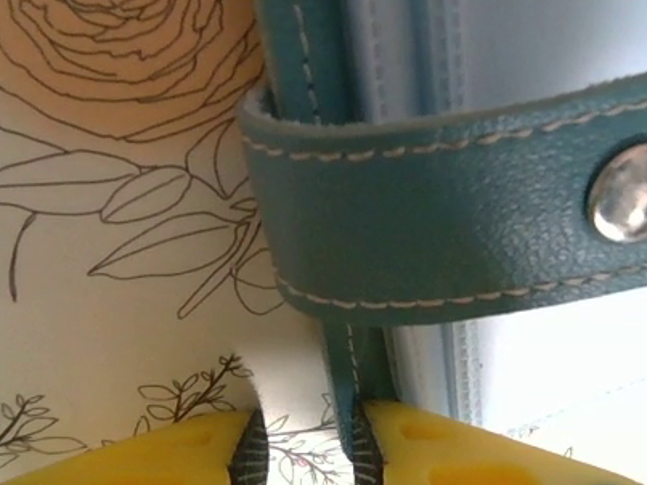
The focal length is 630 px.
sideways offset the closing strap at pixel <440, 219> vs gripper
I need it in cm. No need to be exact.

right: 1 cm

